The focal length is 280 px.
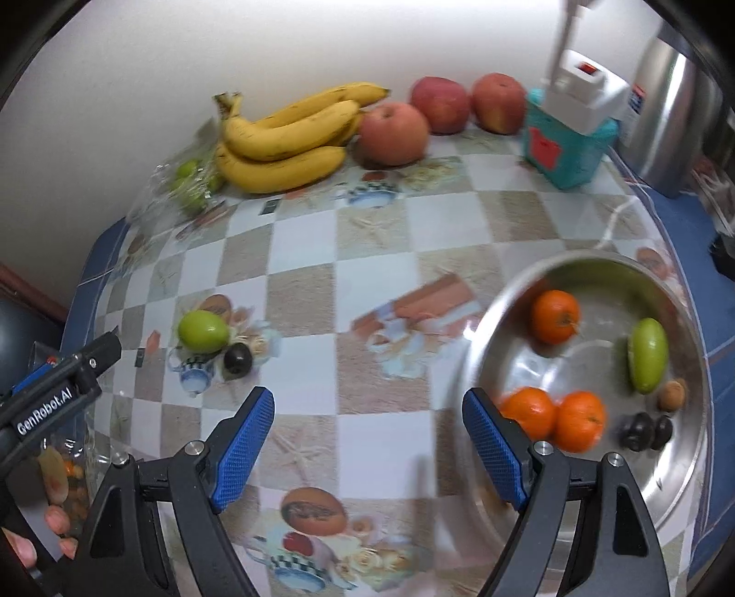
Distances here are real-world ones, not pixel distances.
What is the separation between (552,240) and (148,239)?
539 mm

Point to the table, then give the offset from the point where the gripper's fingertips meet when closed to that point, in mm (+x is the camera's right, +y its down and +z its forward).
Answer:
(381,256), offset (11, -84, 96)

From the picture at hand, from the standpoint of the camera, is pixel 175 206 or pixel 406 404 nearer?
pixel 406 404

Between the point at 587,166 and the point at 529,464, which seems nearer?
the point at 529,464

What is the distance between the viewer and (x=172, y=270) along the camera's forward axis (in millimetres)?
290

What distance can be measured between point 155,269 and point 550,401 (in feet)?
1.456

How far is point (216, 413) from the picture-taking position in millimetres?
211

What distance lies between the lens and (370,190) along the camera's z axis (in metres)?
0.256

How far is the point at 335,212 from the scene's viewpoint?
0.835 feet

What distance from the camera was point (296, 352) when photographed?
0.214m

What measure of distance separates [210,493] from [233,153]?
34.5 cm

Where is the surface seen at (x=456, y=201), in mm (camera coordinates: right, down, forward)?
(81, -103, 231)

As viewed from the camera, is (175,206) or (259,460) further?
(175,206)

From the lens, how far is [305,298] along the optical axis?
22.8 centimetres

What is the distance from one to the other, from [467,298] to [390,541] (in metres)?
0.184

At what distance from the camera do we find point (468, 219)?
22.1 cm

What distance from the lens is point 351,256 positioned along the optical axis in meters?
0.232

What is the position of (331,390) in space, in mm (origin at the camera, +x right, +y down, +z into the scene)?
(-25, 54, 197)
